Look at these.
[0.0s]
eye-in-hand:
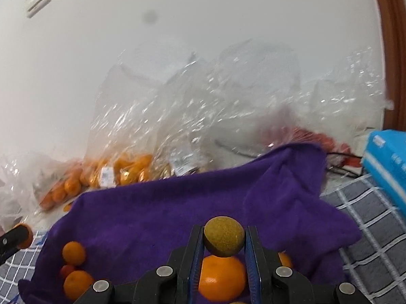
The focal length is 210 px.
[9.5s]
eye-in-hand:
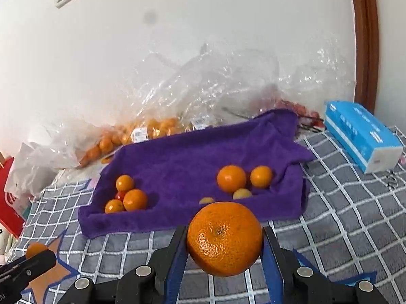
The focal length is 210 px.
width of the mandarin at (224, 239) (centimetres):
4.0
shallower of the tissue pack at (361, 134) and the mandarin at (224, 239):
mandarin
